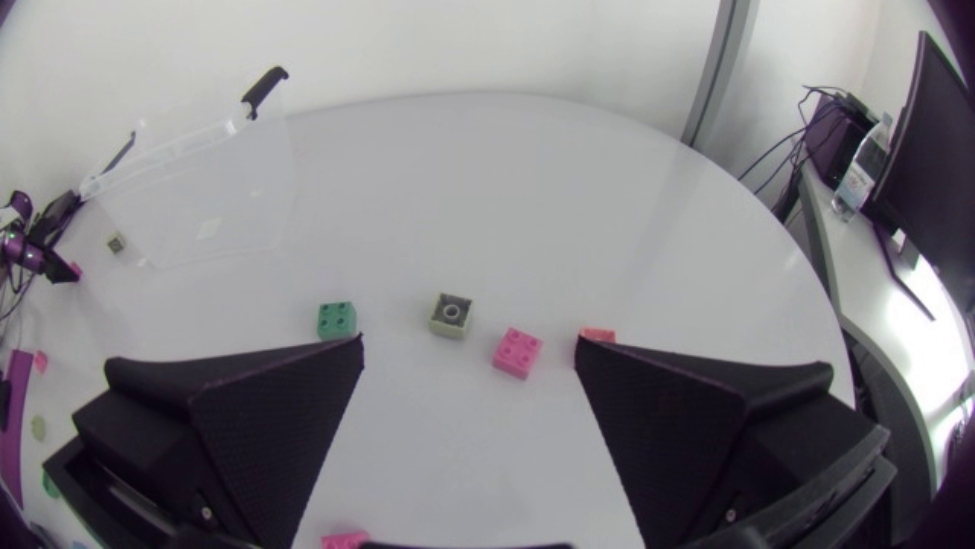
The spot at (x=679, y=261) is 0 in above the tabletop.
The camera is 11 in above the tabletop.
